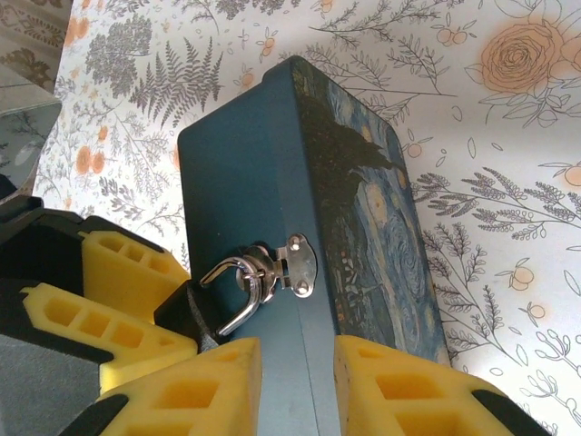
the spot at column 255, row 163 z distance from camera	0.145m
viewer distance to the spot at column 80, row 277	0.159m
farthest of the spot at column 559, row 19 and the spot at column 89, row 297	the spot at column 559, row 19
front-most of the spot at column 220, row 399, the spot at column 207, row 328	the spot at column 220, row 399
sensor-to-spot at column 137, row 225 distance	0.404m
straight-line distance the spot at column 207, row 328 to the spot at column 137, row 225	0.302m
